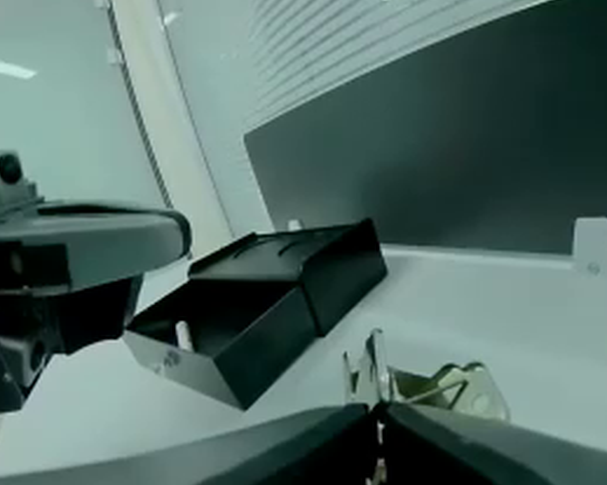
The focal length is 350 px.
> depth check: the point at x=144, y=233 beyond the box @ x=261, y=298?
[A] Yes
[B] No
[B] No
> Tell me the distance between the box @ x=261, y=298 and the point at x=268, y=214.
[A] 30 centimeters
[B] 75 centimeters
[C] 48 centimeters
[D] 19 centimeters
[C] 48 centimeters
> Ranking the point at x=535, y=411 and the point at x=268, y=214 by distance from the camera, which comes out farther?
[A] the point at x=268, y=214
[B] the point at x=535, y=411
[A] the point at x=268, y=214
